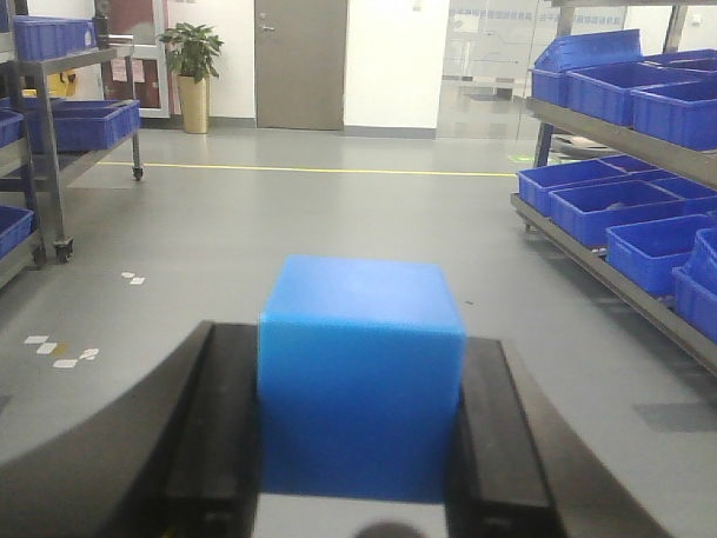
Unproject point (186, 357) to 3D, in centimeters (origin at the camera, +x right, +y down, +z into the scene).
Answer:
(-2.9, 1.5, 9.9)

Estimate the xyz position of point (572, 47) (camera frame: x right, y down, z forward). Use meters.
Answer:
(0.955, -0.990, 2.635)

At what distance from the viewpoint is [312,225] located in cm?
323.2

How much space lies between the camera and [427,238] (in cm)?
309.7

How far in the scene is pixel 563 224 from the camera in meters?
2.622

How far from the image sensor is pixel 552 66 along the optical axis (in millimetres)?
2687

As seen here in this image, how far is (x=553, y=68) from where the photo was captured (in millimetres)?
2675

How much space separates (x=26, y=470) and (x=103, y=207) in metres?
3.618

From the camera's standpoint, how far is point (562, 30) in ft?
9.434

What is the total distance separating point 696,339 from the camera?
183.6cm

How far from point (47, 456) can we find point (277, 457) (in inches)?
1.54

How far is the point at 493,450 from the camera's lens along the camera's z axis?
85 millimetres

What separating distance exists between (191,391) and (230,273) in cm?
257.5

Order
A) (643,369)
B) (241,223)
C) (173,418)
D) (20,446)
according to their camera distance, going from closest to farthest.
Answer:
(173,418) < (20,446) < (643,369) < (241,223)

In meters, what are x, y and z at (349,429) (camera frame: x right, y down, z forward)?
(-0.002, 0.026, 0.098)

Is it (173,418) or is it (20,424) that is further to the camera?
(20,424)

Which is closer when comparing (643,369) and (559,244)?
(643,369)

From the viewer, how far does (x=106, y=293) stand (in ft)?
7.850

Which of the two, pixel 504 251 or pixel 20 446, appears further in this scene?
pixel 504 251

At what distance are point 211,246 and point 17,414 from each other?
132.7 centimetres

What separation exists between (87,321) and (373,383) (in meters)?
2.327

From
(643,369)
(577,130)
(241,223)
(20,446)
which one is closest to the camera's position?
(20,446)

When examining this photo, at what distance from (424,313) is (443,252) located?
112.69 inches
